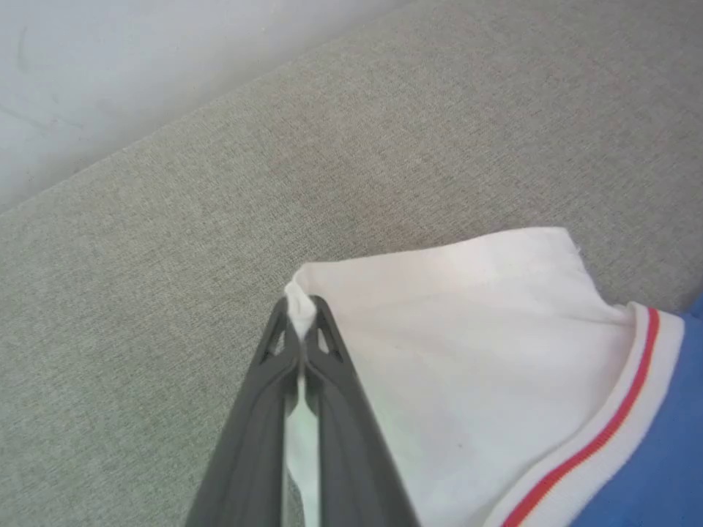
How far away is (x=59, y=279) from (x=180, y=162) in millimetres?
82

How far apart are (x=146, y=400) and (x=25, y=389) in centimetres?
5.6

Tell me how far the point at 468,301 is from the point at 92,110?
1.017 feet

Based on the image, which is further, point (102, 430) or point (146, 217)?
point (146, 217)

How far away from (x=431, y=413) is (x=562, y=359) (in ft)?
0.18

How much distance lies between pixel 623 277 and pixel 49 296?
0.848 ft

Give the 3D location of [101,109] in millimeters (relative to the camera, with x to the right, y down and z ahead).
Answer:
(-202, -125, 267)

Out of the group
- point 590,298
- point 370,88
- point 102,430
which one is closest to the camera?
point 102,430

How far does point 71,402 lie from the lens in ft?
0.45

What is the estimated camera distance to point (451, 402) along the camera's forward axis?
138 mm

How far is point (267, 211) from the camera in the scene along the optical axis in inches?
6.78

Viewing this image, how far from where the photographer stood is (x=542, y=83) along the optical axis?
0.681ft

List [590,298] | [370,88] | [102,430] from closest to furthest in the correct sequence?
1. [102,430]
2. [590,298]
3. [370,88]

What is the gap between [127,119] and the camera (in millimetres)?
286

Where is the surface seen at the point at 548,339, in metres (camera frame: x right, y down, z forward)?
(0.075, 0.029, 0.148)

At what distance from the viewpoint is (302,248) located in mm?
165

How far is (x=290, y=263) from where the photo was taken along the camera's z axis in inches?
6.39

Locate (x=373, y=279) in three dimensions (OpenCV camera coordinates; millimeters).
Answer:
(8, 6, 151)

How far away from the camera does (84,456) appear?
130 mm

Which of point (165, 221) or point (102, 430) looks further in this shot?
point (165, 221)

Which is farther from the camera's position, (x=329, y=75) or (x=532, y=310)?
(x=329, y=75)

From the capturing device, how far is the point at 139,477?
0.13 m
